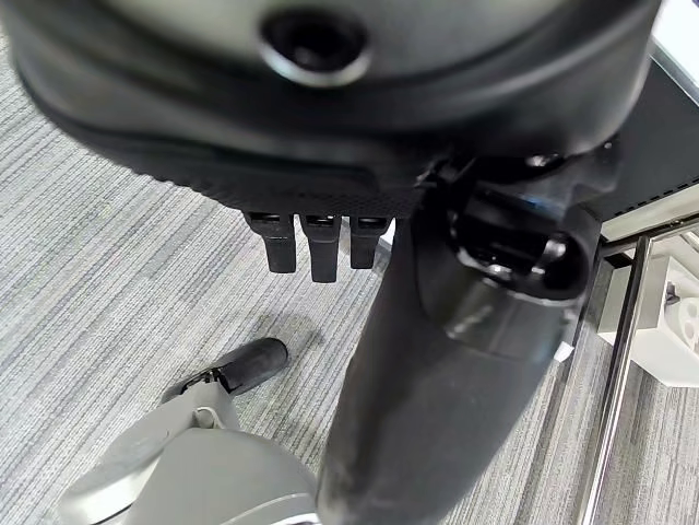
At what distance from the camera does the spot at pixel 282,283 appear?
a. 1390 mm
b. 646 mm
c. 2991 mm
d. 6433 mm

b

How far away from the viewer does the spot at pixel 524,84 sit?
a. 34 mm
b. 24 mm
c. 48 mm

c

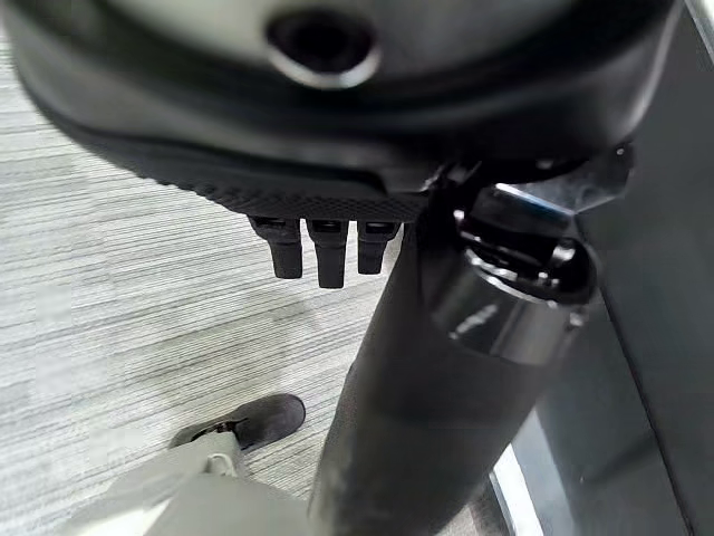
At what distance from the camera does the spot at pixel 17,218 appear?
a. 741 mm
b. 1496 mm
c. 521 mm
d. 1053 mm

c

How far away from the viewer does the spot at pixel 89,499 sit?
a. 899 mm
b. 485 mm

b

